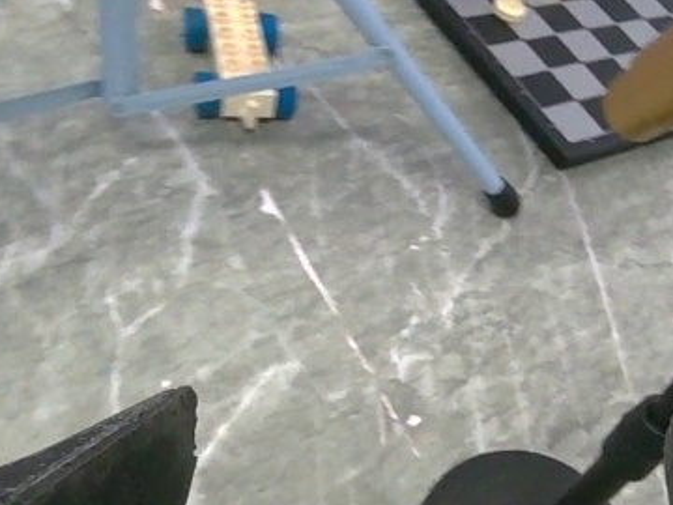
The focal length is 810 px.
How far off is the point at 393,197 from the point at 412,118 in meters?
0.08

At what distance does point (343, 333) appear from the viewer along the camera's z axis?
1.490ft

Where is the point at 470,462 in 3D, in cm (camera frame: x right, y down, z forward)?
(6.9, 10.8, 40.4)

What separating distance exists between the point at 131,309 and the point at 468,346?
185 mm

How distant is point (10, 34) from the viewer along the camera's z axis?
1.831 ft

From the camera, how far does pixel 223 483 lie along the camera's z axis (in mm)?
388

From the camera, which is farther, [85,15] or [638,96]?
[85,15]

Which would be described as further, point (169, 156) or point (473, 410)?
point (169, 156)

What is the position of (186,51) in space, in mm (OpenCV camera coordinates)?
(-98, -135, 580)

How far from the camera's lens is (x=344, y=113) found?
57.2cm

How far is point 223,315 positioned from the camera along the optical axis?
1.473ft

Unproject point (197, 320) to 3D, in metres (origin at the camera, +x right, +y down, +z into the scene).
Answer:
(-0.072, 0.037, 0.443)

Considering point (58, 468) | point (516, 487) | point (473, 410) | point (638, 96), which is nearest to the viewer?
point (58, 468)

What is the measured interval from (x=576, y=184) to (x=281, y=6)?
25.8 cm

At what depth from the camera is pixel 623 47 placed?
2.166 ft

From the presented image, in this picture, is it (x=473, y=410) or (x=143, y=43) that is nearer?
(x=473, y=410)

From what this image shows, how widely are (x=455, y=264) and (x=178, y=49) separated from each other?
0.24m

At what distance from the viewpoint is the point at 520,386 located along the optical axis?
45.2cm

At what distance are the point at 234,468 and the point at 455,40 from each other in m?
0.39

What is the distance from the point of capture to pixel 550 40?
0.64m

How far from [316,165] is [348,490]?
0.733ft

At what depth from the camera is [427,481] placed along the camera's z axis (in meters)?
0.41

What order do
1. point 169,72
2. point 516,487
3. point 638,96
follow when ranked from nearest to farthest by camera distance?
point 638,96 → point 516,487 → point 169,72
